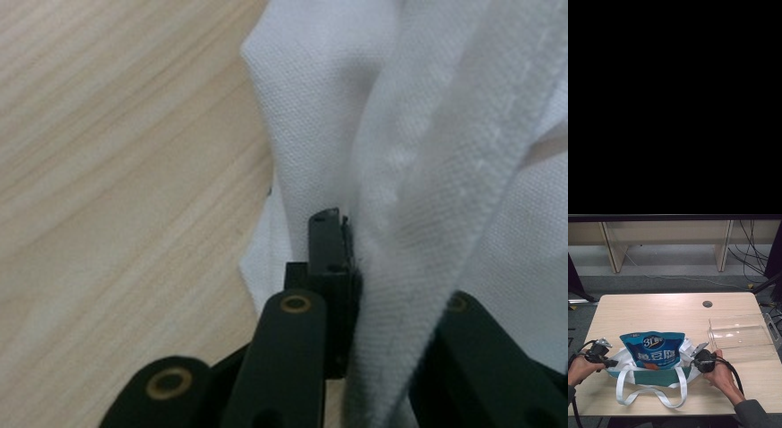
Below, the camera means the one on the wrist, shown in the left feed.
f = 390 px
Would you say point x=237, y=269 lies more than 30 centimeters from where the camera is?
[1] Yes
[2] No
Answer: [2] No
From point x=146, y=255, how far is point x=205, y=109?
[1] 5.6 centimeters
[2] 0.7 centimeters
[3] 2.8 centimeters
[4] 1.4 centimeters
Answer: [1] 5.6 centimeters
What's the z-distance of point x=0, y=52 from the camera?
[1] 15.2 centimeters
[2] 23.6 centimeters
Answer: [1] 15.2 centimeters
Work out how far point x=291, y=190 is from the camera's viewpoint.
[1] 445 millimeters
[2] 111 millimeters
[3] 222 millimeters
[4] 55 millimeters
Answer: [2] 111 millimeters
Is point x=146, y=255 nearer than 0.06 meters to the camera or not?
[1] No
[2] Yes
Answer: [1] No
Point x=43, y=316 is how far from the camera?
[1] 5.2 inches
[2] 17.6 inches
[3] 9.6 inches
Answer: [1] 5.2 inches
